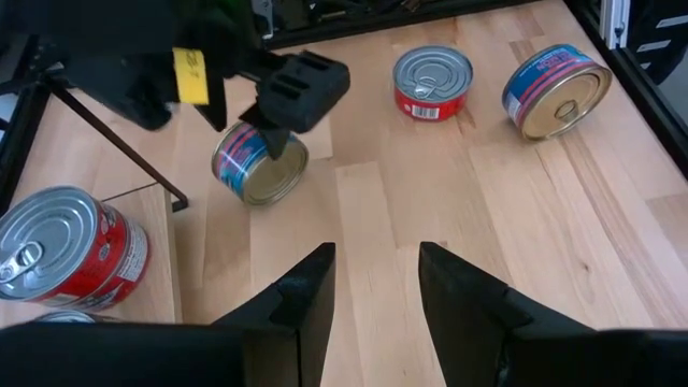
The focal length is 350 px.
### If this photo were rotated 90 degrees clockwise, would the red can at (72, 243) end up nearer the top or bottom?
top

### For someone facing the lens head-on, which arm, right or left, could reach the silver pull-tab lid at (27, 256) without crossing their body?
right

